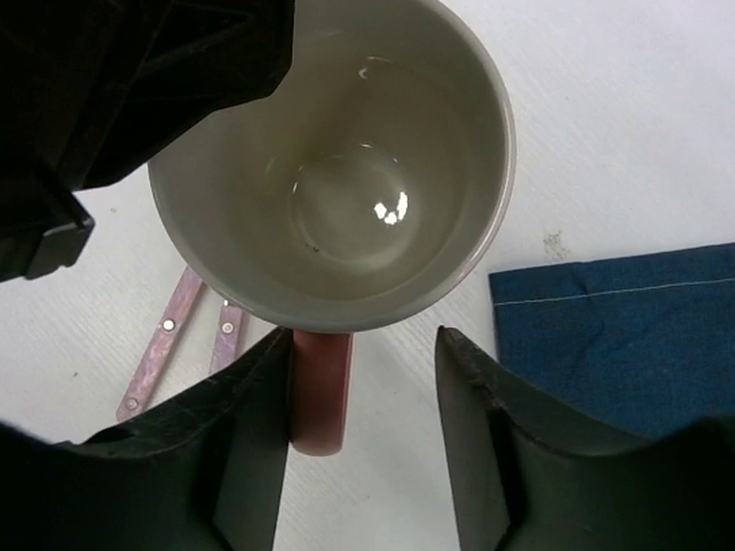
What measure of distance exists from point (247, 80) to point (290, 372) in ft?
0.230

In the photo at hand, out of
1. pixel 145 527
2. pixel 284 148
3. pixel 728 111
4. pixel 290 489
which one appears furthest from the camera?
pixel 728 111

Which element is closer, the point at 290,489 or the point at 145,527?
the point at 145,527

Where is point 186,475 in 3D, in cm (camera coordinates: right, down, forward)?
(-2.2, 2.4, 6.4)

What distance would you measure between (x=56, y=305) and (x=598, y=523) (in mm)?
309

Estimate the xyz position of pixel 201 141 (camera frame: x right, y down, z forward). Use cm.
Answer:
(-4.0, -3.2, 12.7)

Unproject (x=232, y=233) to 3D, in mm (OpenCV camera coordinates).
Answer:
(-36, -11, 141)

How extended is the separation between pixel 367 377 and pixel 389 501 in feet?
0.216

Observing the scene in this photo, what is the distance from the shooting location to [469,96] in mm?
126

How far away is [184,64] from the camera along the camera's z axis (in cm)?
9.7

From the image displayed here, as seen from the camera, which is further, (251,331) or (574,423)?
(251,331)

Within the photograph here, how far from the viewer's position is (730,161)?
0.307m

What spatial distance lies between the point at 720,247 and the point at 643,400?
0.098 m

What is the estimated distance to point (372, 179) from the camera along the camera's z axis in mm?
175

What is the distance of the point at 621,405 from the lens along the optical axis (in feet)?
0.948

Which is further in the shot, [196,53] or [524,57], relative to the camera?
[524,57]

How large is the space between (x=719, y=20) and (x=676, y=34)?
2.9 centimetres

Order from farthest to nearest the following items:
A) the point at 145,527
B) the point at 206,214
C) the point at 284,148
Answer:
the point at 284,148
the point at 206,214
the point at 145,527

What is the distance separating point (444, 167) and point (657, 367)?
0.213 m

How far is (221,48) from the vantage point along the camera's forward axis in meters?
0.098

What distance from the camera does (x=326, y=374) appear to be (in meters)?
0.133

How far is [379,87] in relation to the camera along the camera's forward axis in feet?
0.478

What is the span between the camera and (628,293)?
0.967ft
